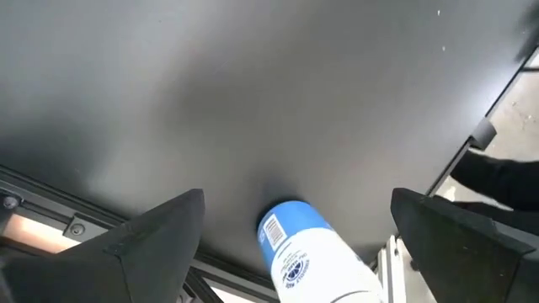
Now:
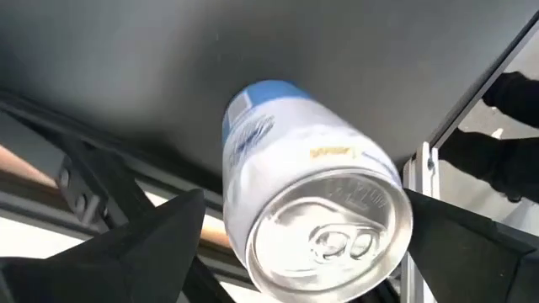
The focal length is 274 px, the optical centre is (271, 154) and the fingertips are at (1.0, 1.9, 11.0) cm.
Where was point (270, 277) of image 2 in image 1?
out of view
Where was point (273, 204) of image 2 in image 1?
out of view
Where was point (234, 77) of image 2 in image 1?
[262, 197]
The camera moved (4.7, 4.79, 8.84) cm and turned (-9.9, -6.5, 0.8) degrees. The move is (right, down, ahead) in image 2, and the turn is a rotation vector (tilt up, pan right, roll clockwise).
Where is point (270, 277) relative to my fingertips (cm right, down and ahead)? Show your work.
In image 1: out of view, so can't triangulate
Depth by eye ≈ 9.1 cm
Right of the camera = (x - centre x) * depth / focal length = (270 - 271) * 9.1 / 274 = 0.0 cm
Down from the camera = (y - centre y) * depth / focal length = (277 - 154) * 9.1 / 274 = 4.1 cm
From the fingertips = (right, down, depth) - fingertips = (0.0, 4.1, 9.1) - (1.0, 1.9, 11.0) = (-1.0, 2.2, -1.9) cm
Between the fingers? maybe
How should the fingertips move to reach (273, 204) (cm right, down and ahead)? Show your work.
In image 1: out of view, so can't triangulate
Depth by eye ≈ 7.9 cm
Right of the camera = (x - centre x) * depth / focal length = (273 - 271) * 7.9 / 274 = 0.1 cm
Down from the camera = (y - centre y) * depth / focal length = (204 - 154) * 7.9 / 274 = 1.4 cm
From the fingertips = (right, down, depth) - fingertips = (0.1, 1.4, 7.9) - (1.0, 1.9, 11.0) = (-0.9, -0.5, -3.1) cm
Between the fingers? maybe
